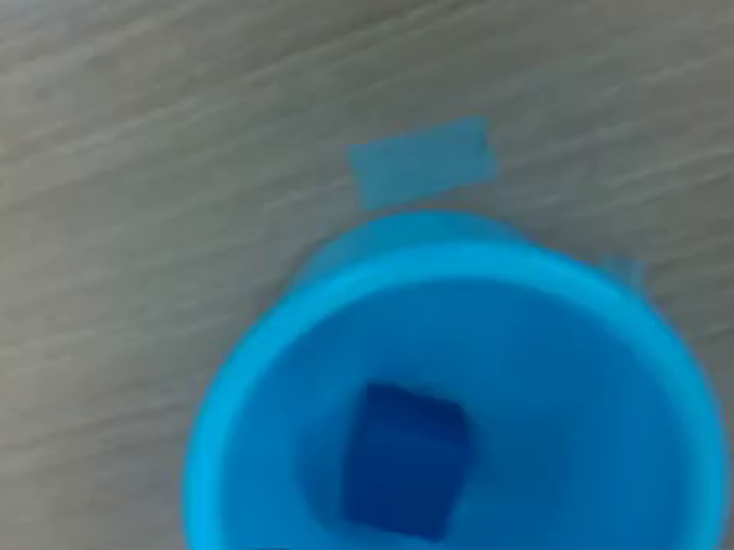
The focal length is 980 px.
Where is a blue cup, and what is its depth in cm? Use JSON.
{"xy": [586, 523], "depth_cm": 22.1}
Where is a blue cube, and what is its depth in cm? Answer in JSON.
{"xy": [409, 453], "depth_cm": 22.7}
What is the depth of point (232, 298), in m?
0.253
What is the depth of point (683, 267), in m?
0.247
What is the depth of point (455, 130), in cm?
24.0
